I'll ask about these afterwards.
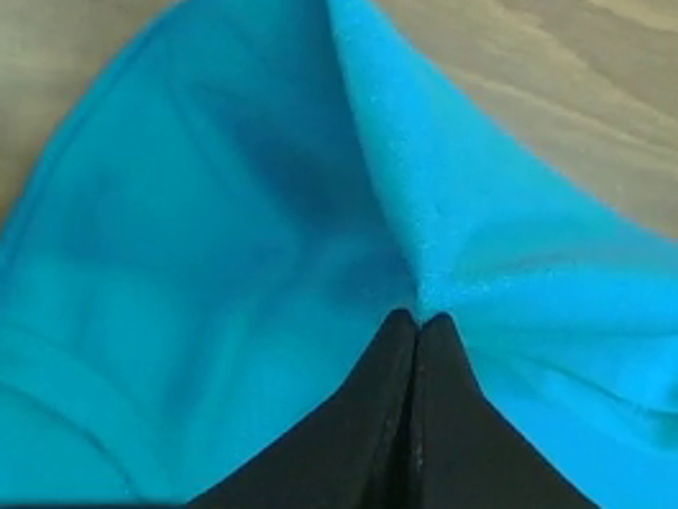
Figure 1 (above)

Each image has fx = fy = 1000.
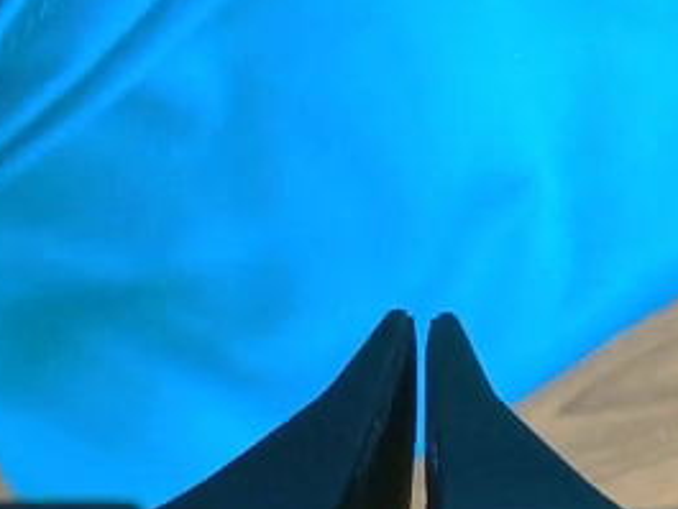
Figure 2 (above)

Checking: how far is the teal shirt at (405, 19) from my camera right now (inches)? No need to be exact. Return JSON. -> {"value_in": 7}
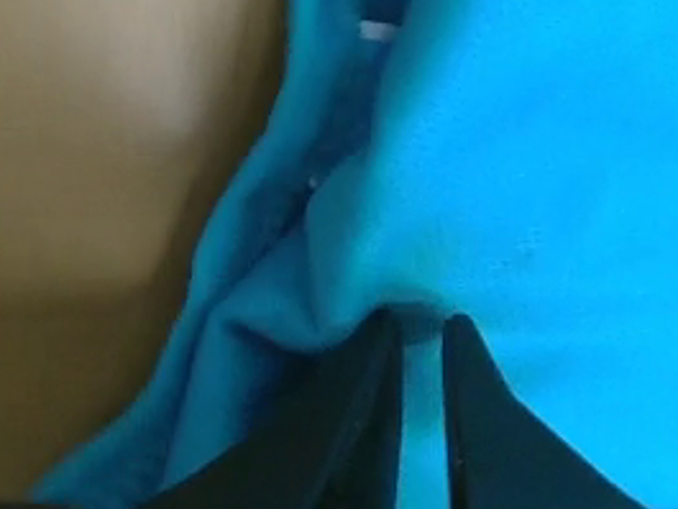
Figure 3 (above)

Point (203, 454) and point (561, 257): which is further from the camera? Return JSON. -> {"value": "point (561, 257)"}
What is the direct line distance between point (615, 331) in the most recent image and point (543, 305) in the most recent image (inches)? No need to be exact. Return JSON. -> {"value_in": 1}
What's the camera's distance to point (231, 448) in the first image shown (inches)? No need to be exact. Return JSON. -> {"value_in": 11}
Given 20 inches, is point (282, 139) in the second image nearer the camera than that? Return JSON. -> {"value": true}
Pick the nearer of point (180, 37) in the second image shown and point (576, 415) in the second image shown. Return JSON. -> {"value": "point (180, 37) in the second image shown"}
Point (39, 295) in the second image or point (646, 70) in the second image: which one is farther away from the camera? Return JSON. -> {"value": "point (646, 70) in the second image"}
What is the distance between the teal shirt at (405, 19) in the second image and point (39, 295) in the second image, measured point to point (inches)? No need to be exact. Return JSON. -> {"value_in": 3}
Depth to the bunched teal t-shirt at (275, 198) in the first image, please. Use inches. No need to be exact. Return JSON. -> {"value_in": 11}
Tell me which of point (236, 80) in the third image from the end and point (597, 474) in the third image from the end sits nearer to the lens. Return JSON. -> {"value": "point (236, 80) in the third image from the end"}
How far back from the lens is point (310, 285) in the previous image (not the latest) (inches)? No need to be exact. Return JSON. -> {"value_in": 8}
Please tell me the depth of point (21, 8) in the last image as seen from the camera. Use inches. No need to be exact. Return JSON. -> {"value_in": 5}
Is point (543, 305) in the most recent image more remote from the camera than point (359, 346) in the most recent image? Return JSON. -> {"value": true}
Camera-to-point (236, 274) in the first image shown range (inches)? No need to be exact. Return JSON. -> {"value_in": 11}
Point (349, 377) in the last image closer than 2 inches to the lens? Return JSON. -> {"value": false}
